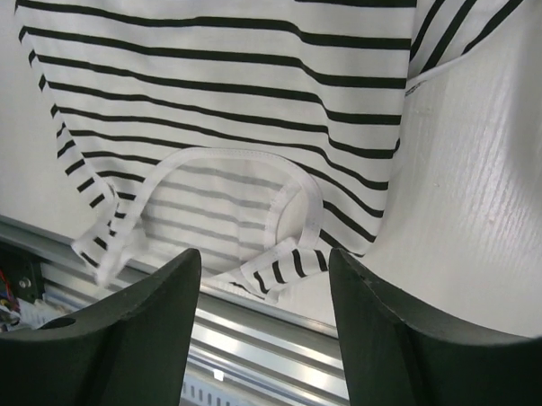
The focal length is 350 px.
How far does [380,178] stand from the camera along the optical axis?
199mm

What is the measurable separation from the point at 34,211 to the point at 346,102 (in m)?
0.377

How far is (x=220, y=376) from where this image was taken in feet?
1.157

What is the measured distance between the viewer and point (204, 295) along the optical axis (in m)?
0.336

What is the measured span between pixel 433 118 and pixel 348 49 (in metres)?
0.070

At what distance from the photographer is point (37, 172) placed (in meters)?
0.371

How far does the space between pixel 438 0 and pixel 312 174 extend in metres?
0.122

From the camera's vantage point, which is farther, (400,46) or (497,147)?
(497,147)

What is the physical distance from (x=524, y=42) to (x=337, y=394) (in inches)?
11.35

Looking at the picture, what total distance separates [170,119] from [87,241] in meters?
0.156

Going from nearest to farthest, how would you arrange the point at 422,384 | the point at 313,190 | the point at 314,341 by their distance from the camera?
the point at 422,384 < the point at 313,190 < the point at 314,341

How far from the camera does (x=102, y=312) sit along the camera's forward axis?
0.263ft

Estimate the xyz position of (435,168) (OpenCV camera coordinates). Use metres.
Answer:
(0.101, -0.021, 0.215)

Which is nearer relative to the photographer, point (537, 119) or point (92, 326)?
point (92, 326)

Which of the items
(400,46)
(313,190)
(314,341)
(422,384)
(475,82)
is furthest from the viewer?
(314,341)

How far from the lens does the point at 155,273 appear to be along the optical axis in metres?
0.108

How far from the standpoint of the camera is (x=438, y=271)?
9.25 inches

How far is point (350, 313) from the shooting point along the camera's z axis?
0.111 metres

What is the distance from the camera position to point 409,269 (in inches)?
9.54

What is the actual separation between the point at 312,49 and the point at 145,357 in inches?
6.36

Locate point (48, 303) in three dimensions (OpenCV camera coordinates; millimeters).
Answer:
(-277, 125, 436)

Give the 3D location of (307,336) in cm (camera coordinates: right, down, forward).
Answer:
(3.1, 11.4, 29.8)

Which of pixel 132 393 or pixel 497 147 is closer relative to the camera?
pixel 132 393
